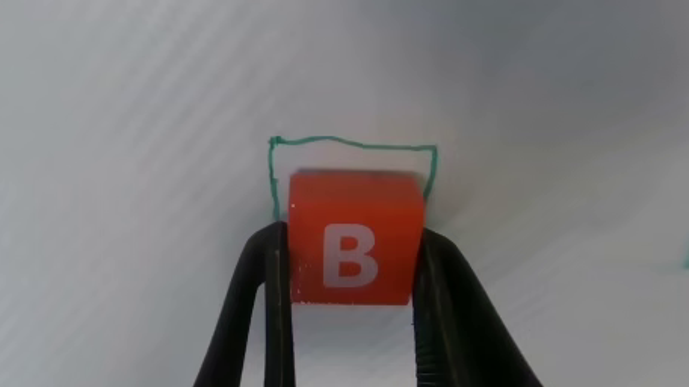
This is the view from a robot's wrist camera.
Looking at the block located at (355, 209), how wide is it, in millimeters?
around 30 mm

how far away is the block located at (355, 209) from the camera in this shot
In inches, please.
around 4.3 in

